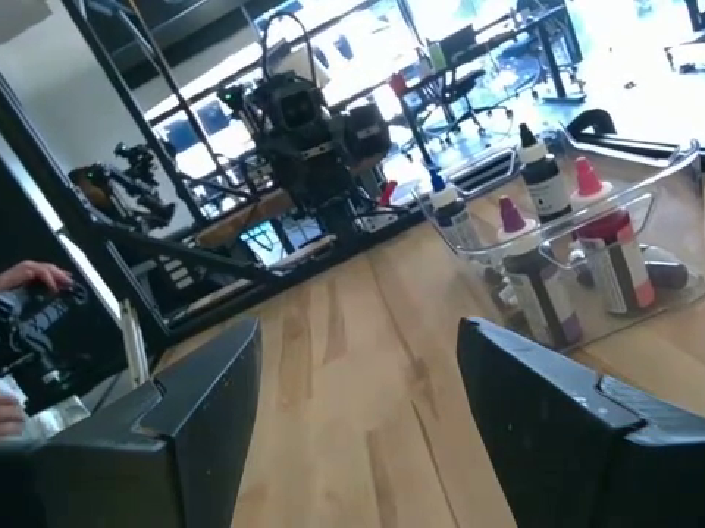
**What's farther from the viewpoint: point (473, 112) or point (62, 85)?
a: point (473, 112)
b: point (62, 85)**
a: point (473, 112)

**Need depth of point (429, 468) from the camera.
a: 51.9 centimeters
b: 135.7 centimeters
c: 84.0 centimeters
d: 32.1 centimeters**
d: 32.1 centimeters

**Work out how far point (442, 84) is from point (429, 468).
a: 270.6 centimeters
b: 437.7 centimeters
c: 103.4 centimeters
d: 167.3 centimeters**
b: 437.7 centimeters

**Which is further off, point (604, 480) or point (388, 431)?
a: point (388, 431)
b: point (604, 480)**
a: point (388, 431)

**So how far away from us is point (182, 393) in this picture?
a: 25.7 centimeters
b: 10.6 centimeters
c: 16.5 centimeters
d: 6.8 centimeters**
d: 6.8 centimeters

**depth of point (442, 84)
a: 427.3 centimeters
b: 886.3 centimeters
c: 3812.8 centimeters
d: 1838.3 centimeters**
a: 427.3 centimeters

